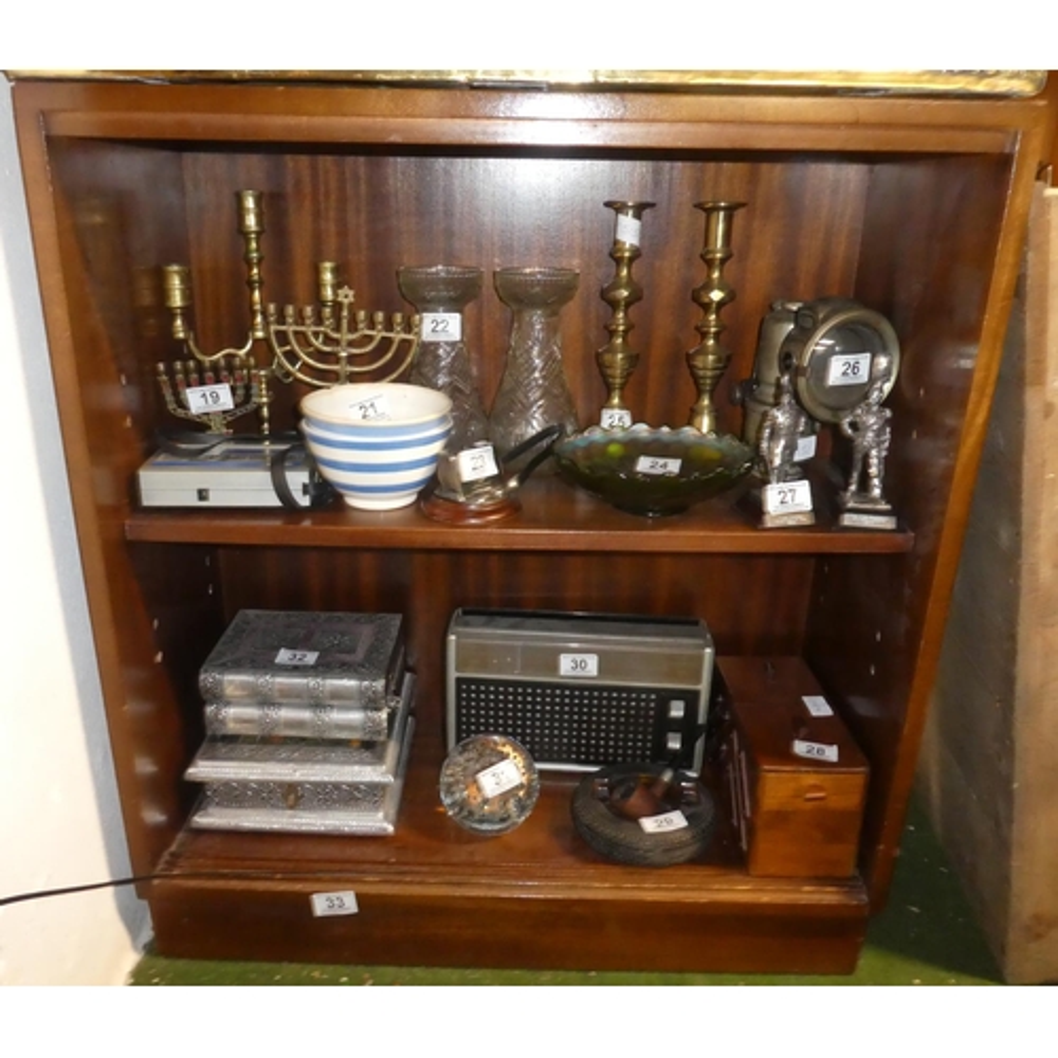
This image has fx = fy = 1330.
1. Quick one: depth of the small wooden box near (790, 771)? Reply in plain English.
Somewhere near 1.3 metres.
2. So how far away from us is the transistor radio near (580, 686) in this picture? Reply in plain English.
The transistor radio near (580, 686) sits about 1.4 metres away.
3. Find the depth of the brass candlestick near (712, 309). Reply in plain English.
Estimated at 1.4 metres.
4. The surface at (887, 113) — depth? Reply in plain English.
About 1.1 metres from the camera.
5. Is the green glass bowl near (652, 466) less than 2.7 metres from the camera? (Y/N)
Y
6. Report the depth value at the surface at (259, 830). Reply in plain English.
The surface at (259, 830) sits about 1.4 metres away.
